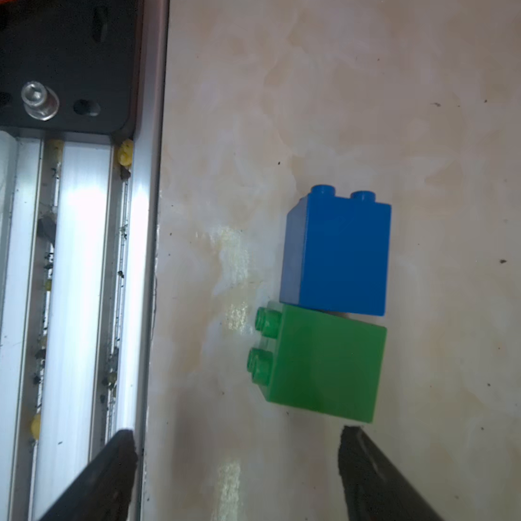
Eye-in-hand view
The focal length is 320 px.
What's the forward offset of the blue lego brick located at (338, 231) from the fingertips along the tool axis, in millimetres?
Estimated 46 millimetres.
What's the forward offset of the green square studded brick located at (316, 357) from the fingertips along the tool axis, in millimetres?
Estimated 24 millimetres.
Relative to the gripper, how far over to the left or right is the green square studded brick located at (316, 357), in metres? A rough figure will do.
Roughly 0.03 metres to the right for the green square studded brick located at (316, 357).
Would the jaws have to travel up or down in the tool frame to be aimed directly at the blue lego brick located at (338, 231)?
For pointing at the blue lego brick located at (338, 231), the required vertical shift in the tool frame is up.
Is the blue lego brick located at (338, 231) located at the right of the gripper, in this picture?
yep
